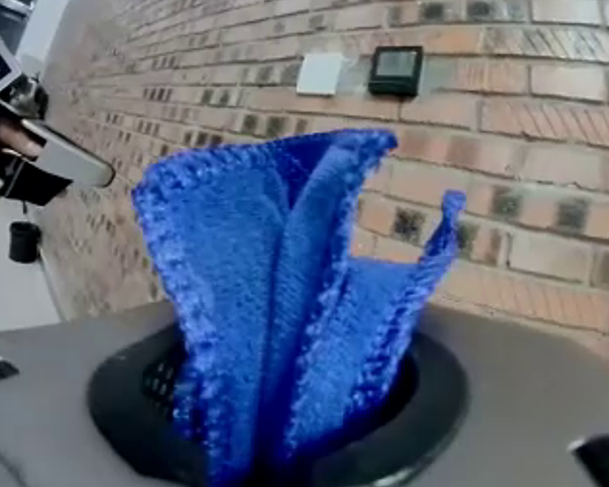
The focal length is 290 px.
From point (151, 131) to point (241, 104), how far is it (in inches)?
17.09

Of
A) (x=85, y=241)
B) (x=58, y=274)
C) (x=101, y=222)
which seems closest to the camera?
(x=101, y=222)

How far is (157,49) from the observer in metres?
0.835

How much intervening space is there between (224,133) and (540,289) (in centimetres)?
69.0

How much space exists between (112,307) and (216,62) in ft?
3.255

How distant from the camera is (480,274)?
1.316ft

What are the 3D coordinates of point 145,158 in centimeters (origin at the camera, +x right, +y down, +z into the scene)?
(-53.5, -25.6, 87.1)

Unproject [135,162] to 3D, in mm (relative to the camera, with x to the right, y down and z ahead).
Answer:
(-595, -253, 909)

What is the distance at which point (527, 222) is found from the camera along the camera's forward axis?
357 mm

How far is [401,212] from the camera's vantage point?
1.486ft

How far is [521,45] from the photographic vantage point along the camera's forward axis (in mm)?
309

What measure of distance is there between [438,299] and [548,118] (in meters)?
0.309

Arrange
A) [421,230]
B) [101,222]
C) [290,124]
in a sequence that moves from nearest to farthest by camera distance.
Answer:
[421,230], [290,124], [101,222]

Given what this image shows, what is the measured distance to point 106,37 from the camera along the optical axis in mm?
1153

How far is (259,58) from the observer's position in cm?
57.8

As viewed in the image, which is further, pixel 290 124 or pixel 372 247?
pixel 290 124

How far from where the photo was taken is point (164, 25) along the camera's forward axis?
0.807m

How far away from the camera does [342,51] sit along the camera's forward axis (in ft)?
1.535

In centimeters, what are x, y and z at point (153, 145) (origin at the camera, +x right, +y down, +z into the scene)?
(-49.6, -29.4, 84.1)

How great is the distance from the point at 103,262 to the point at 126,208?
31.2cm

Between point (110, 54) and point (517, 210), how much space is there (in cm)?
173.7

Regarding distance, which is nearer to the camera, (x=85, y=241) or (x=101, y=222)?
(x=101, y=222)

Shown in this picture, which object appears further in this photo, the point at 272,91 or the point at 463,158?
the point at 272,91
